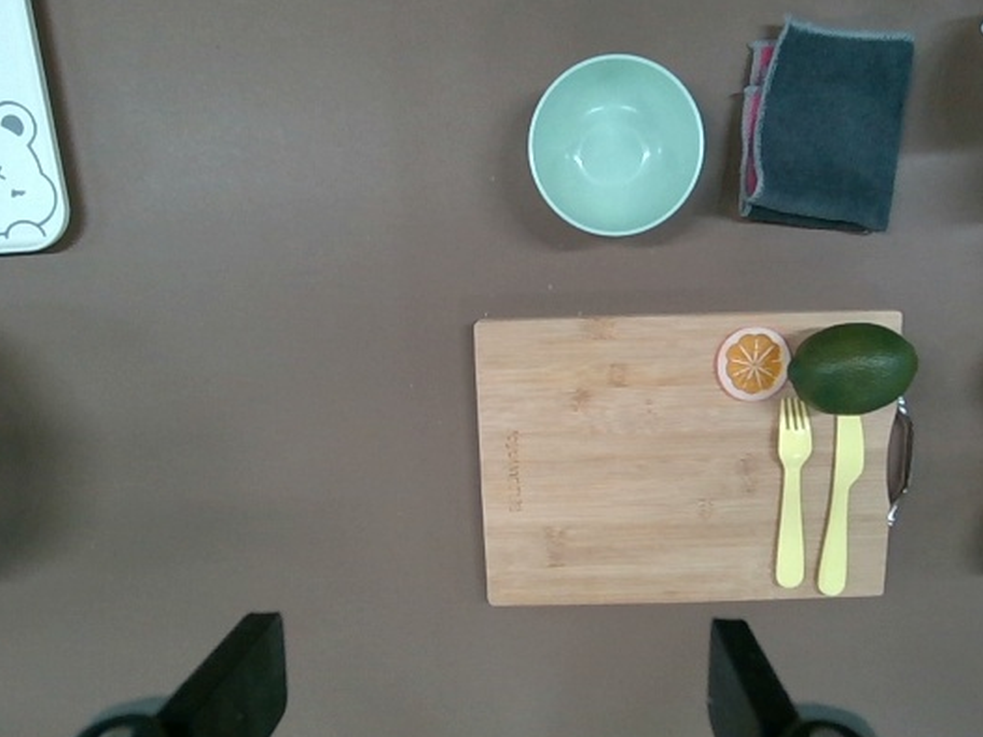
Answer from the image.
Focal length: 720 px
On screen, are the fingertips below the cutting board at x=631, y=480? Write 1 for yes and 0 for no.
1.
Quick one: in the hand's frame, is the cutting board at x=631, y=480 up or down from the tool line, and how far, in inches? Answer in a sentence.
Move the gripper 2.9 inches down.
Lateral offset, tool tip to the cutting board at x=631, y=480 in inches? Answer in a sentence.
It comes to 3.1 inches to the right.
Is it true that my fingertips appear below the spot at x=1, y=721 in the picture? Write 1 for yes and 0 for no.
0.
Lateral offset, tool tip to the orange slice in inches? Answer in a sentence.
It comes to 6.7 inches to the right.
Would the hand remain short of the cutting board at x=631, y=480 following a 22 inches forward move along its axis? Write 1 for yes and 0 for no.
0
